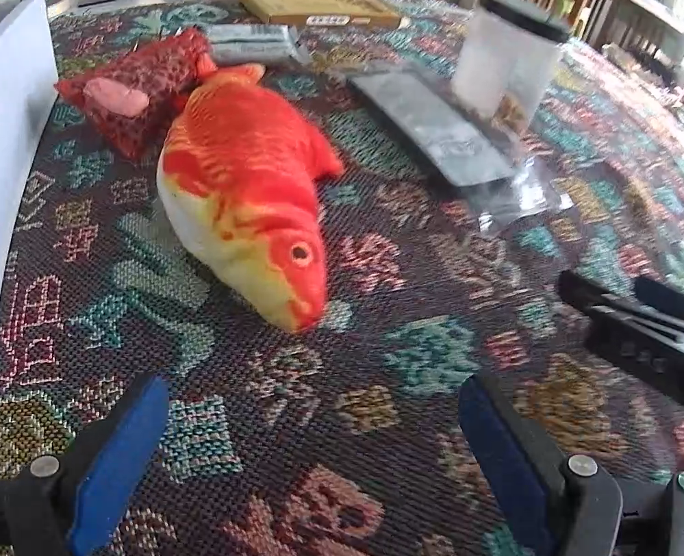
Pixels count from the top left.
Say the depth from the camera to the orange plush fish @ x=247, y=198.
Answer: About 0.183 m
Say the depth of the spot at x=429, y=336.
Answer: About 0.207 m
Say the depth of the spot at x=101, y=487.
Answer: About 0.066 m
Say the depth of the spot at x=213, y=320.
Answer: About 0.190 m
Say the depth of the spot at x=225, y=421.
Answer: About 0.162 m
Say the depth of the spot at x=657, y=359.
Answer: About 0.129 m
